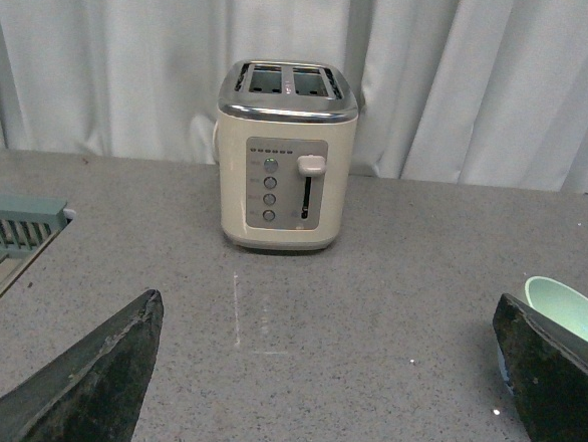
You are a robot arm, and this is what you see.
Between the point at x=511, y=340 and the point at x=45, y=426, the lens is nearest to the point at x=45, y=426.
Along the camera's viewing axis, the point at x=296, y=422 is 316 mm out.
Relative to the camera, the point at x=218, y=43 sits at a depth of 618 mm.
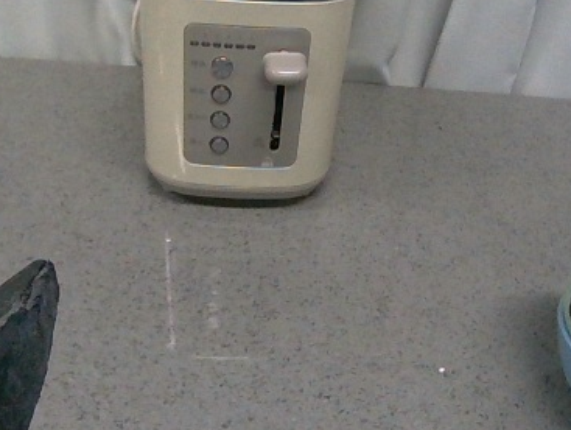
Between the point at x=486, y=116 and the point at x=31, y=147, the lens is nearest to the point at x=31, y=147.
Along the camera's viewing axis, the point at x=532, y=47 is 693 mm out.
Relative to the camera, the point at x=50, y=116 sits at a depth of 595 mm.
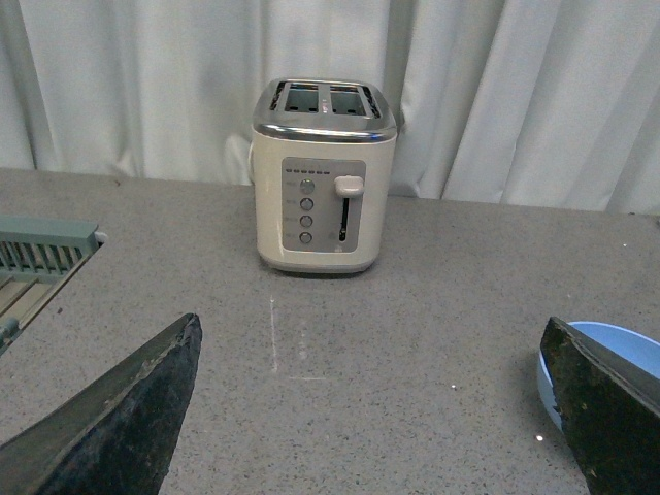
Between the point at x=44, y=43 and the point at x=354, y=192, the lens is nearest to the point at x=354, y=192.
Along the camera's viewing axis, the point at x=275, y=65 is 600 mm out.
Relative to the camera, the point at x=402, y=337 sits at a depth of 429 mm.
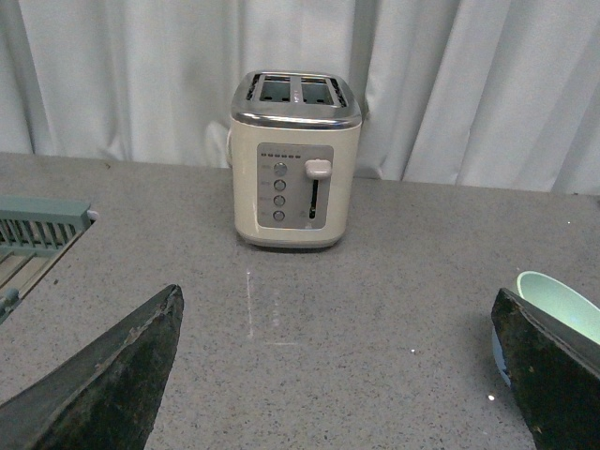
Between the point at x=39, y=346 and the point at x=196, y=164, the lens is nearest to the point at x=39, y=346.
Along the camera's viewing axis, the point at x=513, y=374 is 89 mm out.
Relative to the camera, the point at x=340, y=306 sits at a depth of 427 mm.
